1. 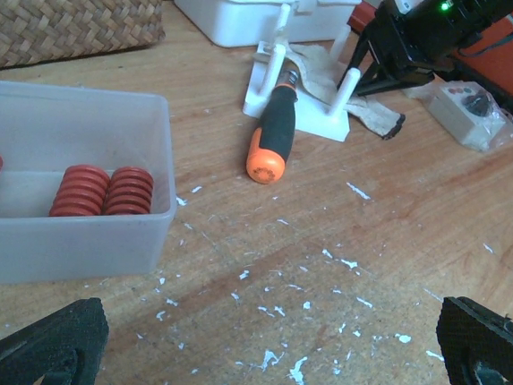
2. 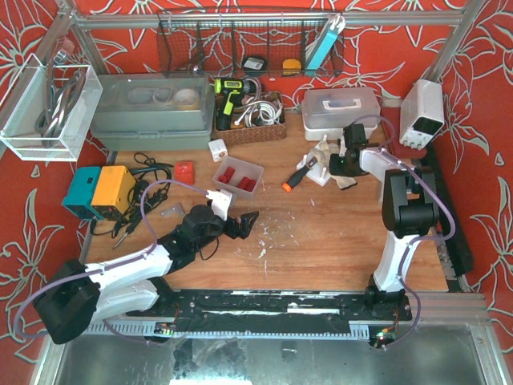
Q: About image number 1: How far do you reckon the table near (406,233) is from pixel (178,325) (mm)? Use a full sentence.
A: Pixel (178,325) lies at a distance from the table near (406,233) of about 220mm.
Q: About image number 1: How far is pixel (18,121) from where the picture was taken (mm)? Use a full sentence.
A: The distance from the camera to pixel (18,121) is 233mm.
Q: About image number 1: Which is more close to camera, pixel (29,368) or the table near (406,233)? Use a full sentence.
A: The nearer to the camera, of pixel (29,368) and the table near (406,233), is pixel (29,368).
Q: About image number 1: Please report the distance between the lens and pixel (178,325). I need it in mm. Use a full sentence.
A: Seen from the camera, pixel (178,325) lies at a depth of 216mm.
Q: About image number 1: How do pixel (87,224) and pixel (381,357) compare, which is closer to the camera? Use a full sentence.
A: Between pixel (87,224) and pixel (381,357), the one closer to the camera is pixel (87,224).
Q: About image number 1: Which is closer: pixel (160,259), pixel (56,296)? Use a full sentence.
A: For pixel (160,259) versus pixel (56,296), closer to the camera is pixel (56,296).
